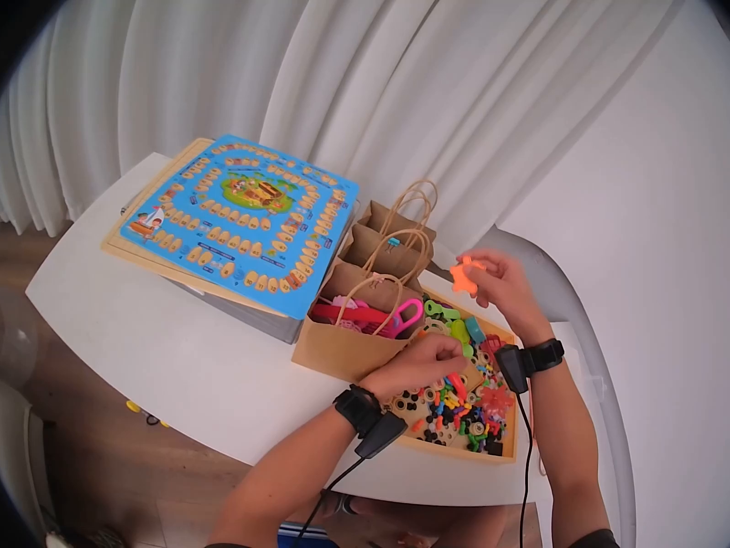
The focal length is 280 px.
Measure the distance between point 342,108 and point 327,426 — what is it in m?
0.714

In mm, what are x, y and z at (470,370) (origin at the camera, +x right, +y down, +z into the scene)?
(197, 181, 480)

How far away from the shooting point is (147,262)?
264mm

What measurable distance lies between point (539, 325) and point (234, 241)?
0.403 m

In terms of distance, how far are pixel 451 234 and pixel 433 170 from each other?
0.372m

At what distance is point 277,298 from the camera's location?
30.3 cm

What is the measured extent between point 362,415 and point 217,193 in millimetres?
357

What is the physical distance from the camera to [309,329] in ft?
0.952

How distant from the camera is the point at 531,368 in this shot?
314 millimetres

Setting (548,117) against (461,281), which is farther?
(548,117)

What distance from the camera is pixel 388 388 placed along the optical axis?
0.324 m

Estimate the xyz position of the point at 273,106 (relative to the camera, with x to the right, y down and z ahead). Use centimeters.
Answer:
(-24.1, -43.3, 60.4)

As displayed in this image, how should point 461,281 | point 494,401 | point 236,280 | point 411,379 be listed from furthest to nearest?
point 494,401 > point 461,281 > point 411,379 > point 236,280

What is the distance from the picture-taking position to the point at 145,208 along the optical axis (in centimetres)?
29.3

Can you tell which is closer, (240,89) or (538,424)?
(538,424)

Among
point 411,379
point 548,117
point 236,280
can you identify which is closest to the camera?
point 236,280

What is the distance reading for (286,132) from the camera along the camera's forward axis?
68.3cm

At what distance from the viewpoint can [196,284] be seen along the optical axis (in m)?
0.276

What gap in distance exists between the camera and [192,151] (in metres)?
0.386

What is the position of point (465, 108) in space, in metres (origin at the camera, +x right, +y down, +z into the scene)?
(0.273, -0.474, 0.660)

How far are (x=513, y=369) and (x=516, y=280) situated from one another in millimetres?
119

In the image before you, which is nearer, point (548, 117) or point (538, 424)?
point (538, 424)

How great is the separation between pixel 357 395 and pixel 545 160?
0.972m
